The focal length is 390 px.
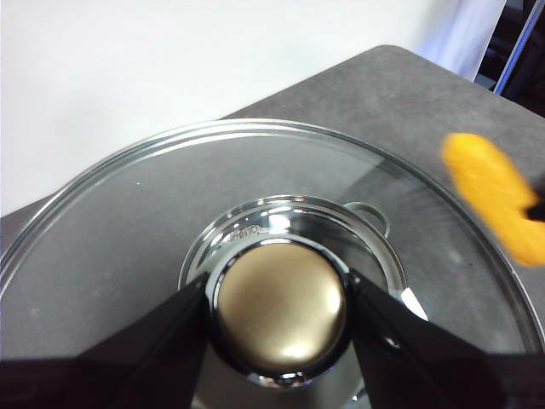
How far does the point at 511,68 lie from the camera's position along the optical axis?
1192 mm

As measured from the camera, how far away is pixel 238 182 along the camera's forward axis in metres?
0.681

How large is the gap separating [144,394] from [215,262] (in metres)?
0.046

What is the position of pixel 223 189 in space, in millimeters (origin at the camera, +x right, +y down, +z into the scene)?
(-96, -27, 670)

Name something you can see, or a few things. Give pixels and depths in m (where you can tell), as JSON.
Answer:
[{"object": "lid", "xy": [129, 221], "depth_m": 0.627}, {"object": "corn", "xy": [496, 198]}]

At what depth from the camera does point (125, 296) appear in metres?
0.540

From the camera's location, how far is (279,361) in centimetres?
9.7

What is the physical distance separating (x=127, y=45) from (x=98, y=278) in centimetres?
34.6

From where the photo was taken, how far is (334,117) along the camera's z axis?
82.4cm

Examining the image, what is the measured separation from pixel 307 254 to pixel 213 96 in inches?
27.66

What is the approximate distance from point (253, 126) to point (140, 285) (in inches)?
14.34

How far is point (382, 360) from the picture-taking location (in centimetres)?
9.4

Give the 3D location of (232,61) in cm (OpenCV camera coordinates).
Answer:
(-8.9, -27.3, 73.7)

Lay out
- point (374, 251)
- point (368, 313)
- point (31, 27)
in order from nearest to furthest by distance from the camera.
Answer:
point (368, 313) < point (374, 251) < point (31, 27)

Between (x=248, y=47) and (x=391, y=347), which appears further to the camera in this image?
(x=248, y=47)

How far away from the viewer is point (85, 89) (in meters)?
0.583

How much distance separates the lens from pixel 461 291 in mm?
531

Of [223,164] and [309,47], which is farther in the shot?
[309,47]
